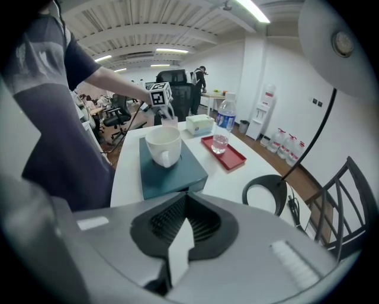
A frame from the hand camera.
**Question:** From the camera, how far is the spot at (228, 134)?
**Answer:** 30.5 cm from the camera.

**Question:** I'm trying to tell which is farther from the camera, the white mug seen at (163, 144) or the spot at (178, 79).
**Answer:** The spot at (178, 79), it's more distant.

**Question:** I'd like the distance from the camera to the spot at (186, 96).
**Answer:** The depth is 86.9 cm.

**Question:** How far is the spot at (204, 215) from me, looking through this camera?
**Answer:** The depth is 7.7 cm.

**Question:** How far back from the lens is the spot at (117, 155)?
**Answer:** That's 142.6 cm.

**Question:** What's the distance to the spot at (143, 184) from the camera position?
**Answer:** Around 18.2 cm.

